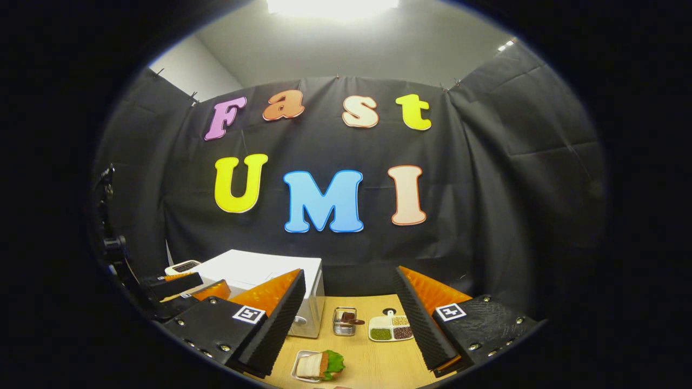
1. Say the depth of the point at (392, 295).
Roughly 62.9 centimeters.
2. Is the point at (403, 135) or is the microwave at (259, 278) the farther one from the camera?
Looks like the point at (403, 135).
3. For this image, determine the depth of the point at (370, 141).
Maybe 75.8 centimeters.
